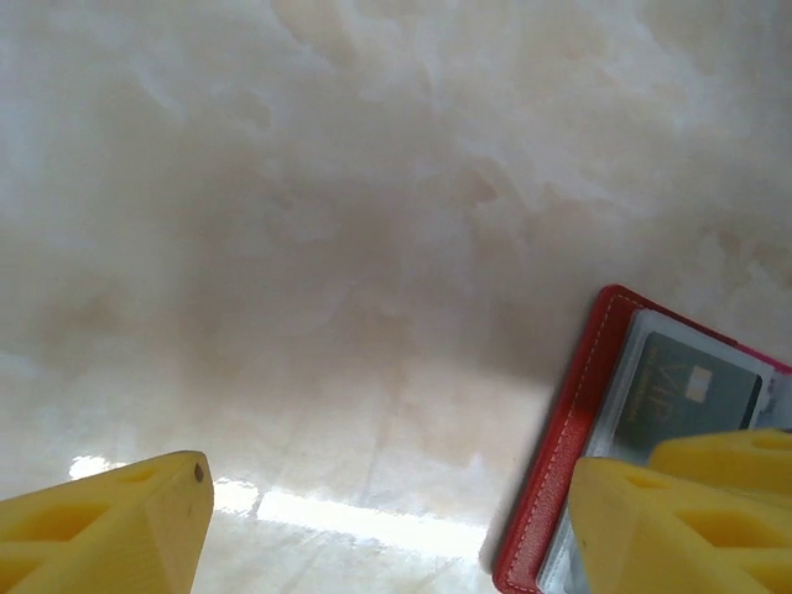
Q1. how far ahead of the gripper tips is the holder @ (563, 433) along its axis
Reply in plain English.
A1. In the pointing direction, the distance still to close between the jaws and the holder @ (563, 433) is 2.0 inches.

Q2. Identify whether the holder @ (563, 433) is left or right of the gripper in the image. Reply in plain English.
A2. Aligning the TCP with the holder @ (563, 433) requires a shift to the right.

